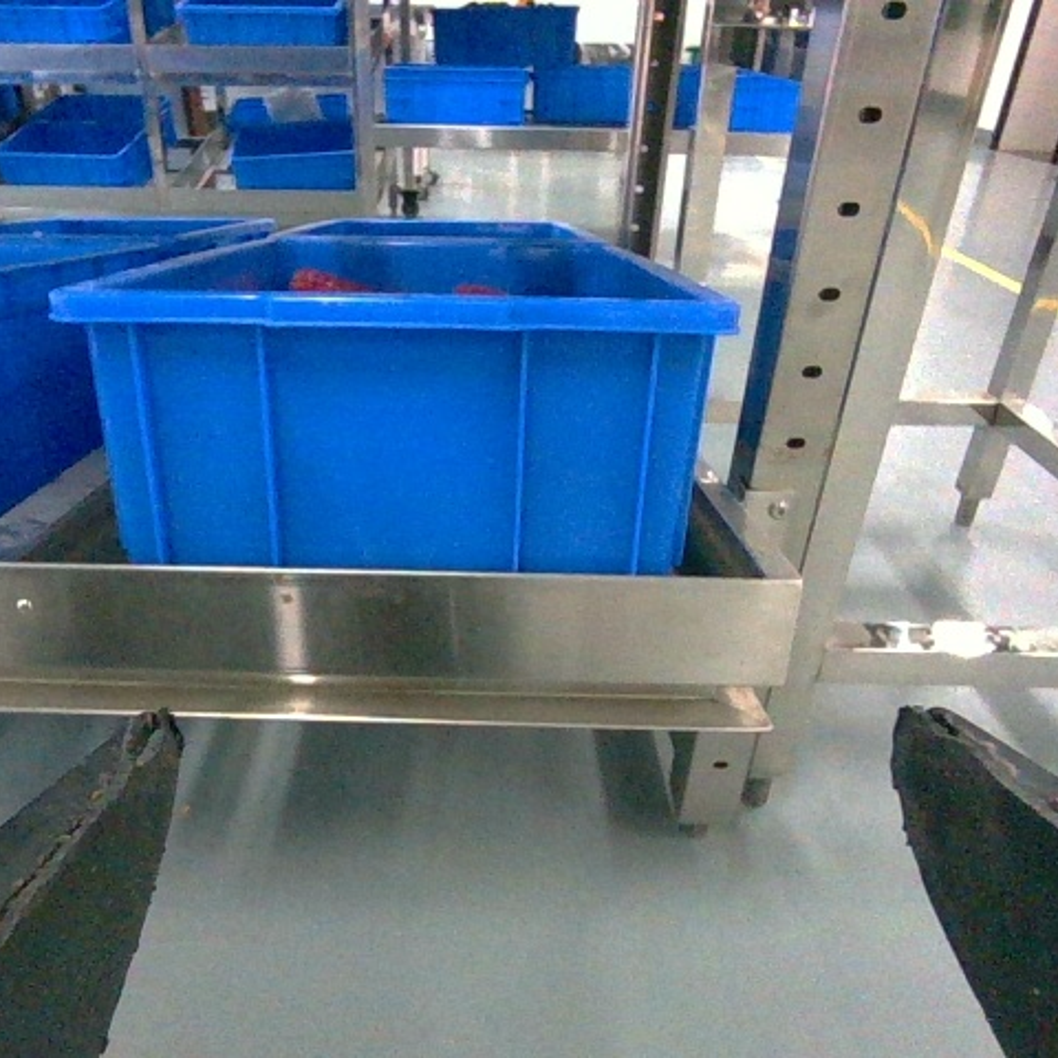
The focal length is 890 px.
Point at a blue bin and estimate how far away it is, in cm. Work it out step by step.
Location: (415, 424)
Opposite edges: (100, 397), (702, 409)
Apparent size = sqrt((702 - 100)^2 + (409 - 397)^2) = 602 px
Actual size: about 32.0 cm
Distance from the camera = focal length * actual size / apparent size = 890 * 32.0 / 602 = 47.3 cm
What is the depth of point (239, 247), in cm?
75.8
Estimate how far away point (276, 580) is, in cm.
49.5
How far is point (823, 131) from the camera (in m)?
0.496
